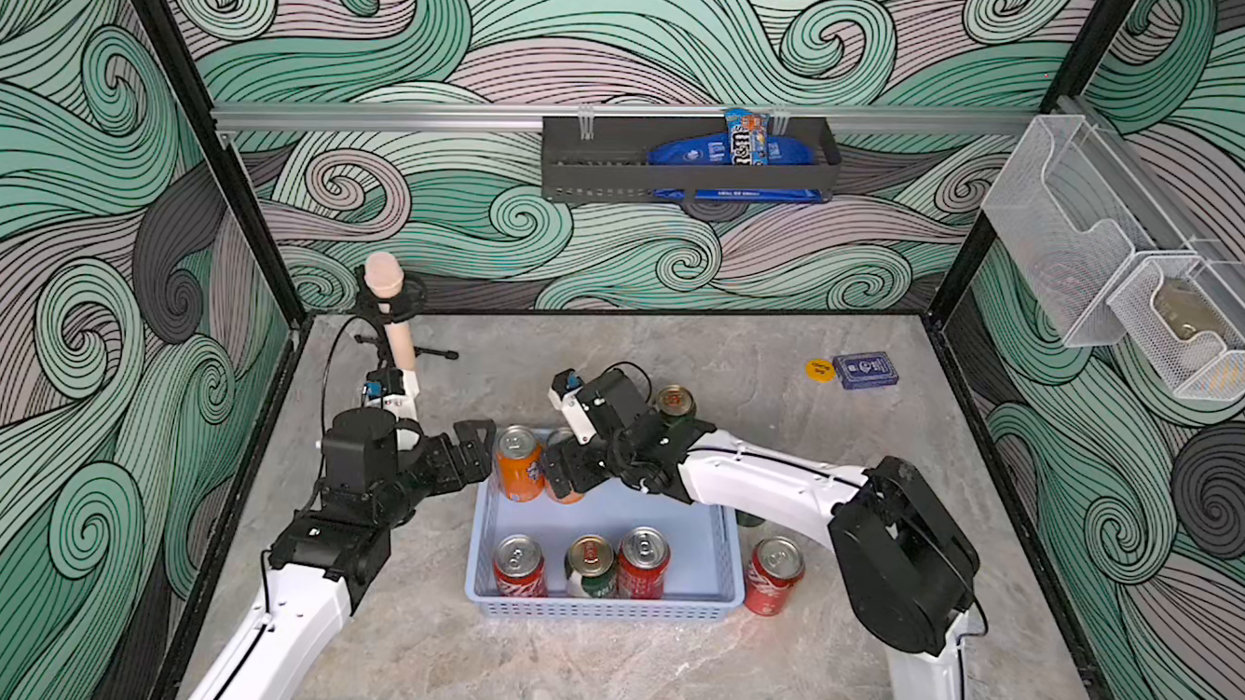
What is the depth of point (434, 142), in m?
1.028
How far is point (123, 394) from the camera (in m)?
0.822
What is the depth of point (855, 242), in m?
1.171
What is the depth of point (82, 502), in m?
0.752
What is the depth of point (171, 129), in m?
0.923
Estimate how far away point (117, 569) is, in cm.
81.1
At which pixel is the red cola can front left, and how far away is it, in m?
(519, 561), 0.809 m
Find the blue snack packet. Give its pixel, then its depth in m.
(748, 138), 0.919 m
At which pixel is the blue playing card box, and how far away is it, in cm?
(872, 368), 113.3 cm
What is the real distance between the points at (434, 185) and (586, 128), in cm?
27.2
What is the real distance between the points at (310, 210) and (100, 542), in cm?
58.0
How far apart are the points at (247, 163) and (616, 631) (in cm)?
88.0
